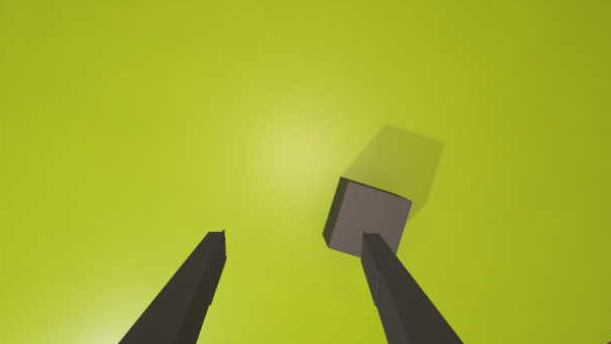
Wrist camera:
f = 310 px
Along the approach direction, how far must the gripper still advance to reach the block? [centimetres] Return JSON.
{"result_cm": 8.0}
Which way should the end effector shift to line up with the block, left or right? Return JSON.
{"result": "right"}
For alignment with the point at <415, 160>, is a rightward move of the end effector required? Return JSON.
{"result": true}
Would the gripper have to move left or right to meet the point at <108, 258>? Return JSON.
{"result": "left"}
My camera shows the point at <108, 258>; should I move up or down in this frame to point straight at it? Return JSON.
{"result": "down"}
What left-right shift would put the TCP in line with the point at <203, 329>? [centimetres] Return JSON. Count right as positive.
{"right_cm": -7.1}
